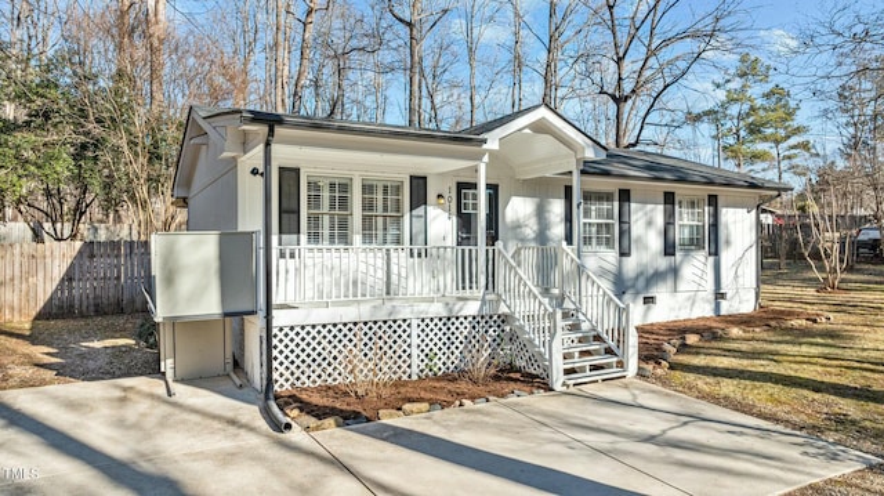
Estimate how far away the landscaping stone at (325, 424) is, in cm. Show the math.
Edges: (306, 429), (344, 421)
Real size ~ 39.8 cm
Apparent size = sqrt((344 - 306)**2 + (429 - 421)**2) = 39 px
Focal length ~ 530 px
Distance from the camera = focal length * real size / apparent size = 530 * 39.8 / 39 = 540.9 cm
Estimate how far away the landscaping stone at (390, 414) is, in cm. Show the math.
Edges: (377, 414), (404, 414)
Real size ~ 29.2 cm
Apparent size = 404 - 377 = 27 px
Distance from the camera = focal length * real size / apparent size = 530 * 29.2 / 27 = 573.2 cm
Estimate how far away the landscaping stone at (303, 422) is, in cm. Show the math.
Edges: (293, 418), (311, 431)
Real size ~ 23.2 cm
Apparent size = sqrt((311 - 293)**2 + (431 - 418)**2) = 22 px
Distance from the camera = focal length * real size / apparent size = 530 * 23.2 / 22 = 558.9 cm
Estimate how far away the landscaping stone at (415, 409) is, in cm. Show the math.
Edges: (401, 410), (430, 405)
Real size ~ 33.1 cm
Apparent size = sqrt((430 - 401)**2 + (410 - 405)**2) = 29 px
Distance from the camera = focal length * real size / apparent size = 530 * 33.1 / 29 = 604.9 cm
